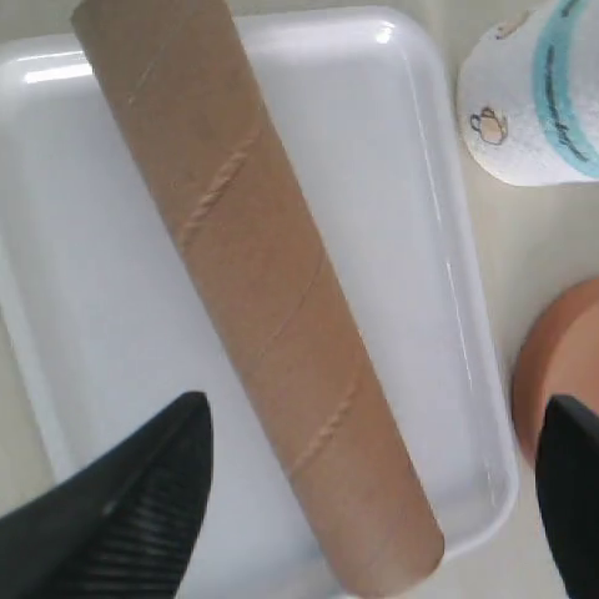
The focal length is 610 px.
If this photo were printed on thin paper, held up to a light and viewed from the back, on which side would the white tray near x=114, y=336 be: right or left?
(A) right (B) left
(A) right
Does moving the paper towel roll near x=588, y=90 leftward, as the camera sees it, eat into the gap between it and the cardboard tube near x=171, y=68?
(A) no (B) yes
(B) yes
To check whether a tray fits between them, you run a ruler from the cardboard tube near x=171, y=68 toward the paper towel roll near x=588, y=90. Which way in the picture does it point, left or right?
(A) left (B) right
(B) right
